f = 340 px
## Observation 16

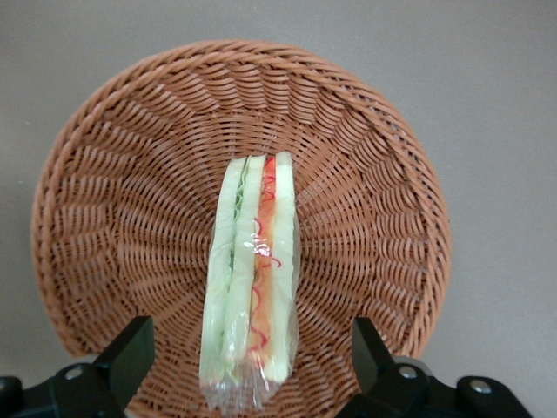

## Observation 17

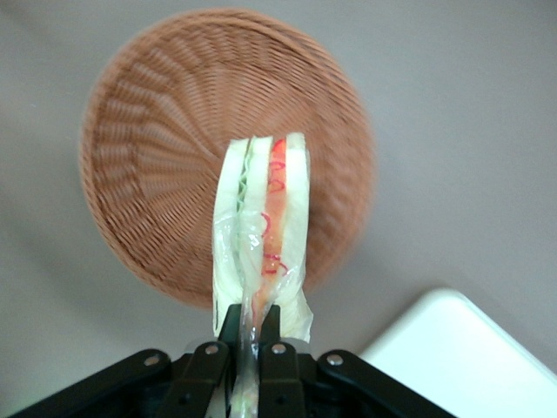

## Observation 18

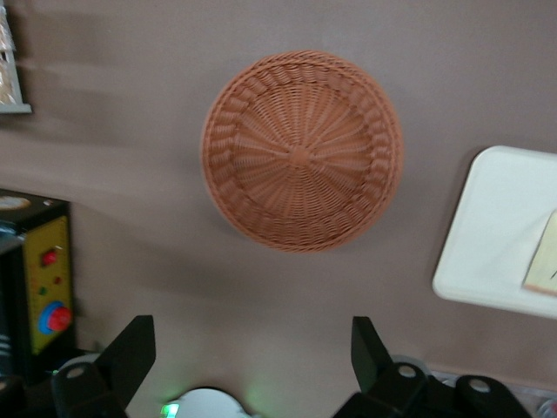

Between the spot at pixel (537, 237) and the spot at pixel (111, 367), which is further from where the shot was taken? the spot at pixel (537, 237)
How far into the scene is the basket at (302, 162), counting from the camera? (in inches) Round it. 21 in
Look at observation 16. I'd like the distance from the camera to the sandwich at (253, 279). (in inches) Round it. 7 in
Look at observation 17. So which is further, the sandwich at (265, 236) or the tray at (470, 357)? the tray
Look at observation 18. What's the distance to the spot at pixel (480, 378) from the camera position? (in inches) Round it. 4 in
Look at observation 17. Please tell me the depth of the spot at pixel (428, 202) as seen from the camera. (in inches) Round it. 15 in
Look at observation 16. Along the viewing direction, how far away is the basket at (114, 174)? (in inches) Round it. 10 in
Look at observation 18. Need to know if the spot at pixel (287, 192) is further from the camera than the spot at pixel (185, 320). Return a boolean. false
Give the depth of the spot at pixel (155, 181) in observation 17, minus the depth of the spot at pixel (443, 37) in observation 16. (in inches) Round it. 5 in
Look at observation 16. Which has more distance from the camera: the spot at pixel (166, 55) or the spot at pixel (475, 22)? the spot at pixel (475, 22)
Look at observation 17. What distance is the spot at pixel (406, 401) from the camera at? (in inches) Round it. 4 in
